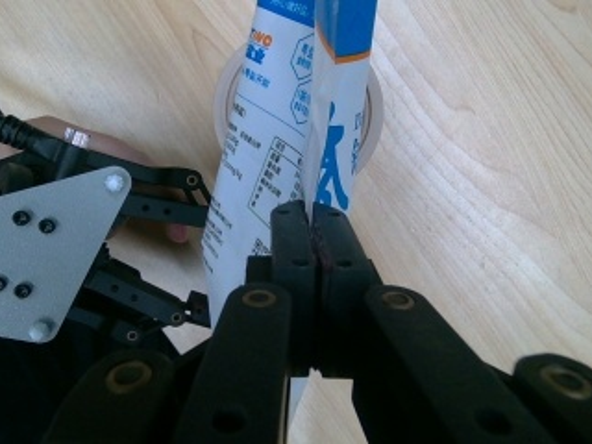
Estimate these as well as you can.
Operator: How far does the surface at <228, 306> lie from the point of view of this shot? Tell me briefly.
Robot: Estimated at 7.1 centimetres.
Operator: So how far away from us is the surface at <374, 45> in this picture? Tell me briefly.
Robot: It's roughly 27.8 centimetres from the lens.
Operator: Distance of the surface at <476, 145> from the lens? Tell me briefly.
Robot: The depth is 29.0 centimetres.
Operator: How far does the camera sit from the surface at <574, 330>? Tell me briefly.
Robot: 30.8 centimetres, roughly.
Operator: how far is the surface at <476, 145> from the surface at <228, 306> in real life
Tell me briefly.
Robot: Around 26.8 centimetres.
